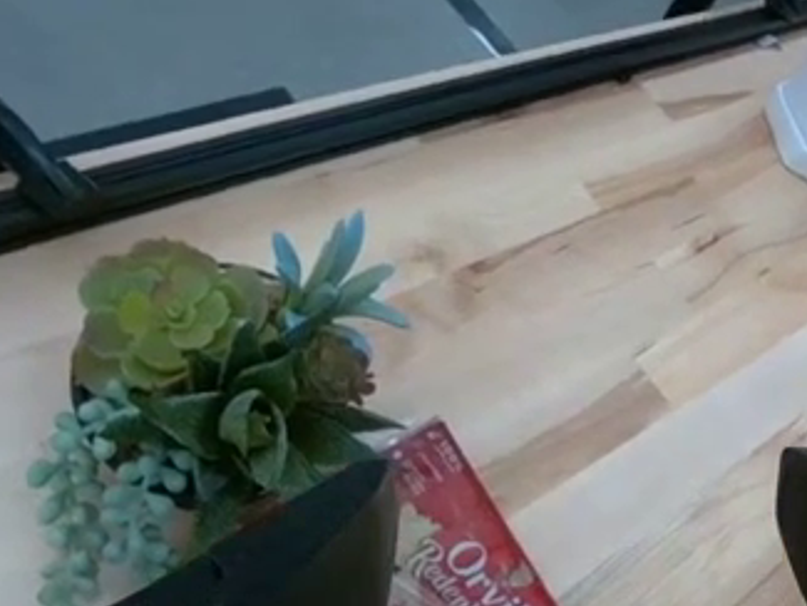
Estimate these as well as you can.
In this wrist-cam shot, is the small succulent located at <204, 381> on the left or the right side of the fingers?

left

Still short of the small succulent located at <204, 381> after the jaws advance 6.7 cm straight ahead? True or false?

true

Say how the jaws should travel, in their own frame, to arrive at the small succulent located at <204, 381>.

11.9 cm to the left; 5.2 cm down; 16.5 cm forward

